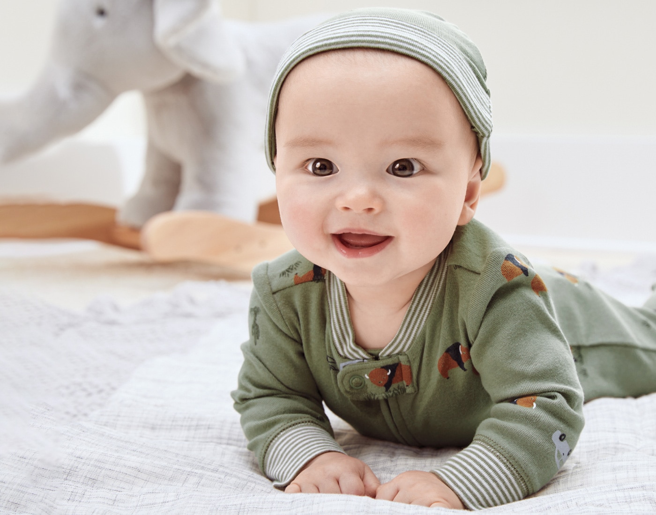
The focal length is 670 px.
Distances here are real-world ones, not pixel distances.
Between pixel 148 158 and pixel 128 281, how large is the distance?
0.32m

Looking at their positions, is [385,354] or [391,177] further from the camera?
[385,354]

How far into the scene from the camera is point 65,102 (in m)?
1.33

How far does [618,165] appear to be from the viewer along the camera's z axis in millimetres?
1873

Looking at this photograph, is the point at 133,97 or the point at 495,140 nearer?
the point at 495,140

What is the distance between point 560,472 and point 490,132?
0.88 feet

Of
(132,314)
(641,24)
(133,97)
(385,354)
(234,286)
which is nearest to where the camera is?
(385,354)

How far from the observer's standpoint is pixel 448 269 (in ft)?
1.82

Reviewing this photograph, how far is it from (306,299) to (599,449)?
27 centimetres

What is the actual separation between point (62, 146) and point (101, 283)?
2.28 ft

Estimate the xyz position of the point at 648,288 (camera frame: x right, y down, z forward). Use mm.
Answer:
(570, 55, 1194)

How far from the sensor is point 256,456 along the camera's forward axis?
570mm

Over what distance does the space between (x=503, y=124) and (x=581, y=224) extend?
39 cm

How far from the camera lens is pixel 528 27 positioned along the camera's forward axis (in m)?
1.98

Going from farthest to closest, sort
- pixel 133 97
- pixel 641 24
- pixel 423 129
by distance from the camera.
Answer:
pixel 133 97 → pixel 641 24 → pixel 423 129

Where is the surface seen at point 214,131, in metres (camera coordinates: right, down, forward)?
(-0.24, -0.27, 1.43)

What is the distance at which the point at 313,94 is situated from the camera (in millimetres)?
473

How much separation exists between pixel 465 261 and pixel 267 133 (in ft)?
0.62

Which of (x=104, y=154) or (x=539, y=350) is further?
(x=104, y=154)

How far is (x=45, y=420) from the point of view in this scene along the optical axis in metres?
0.50

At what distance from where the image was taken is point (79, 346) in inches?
35.9

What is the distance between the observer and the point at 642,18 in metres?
1.86

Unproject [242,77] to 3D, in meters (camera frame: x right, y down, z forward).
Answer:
(-0.19, -0.40, 1.47)
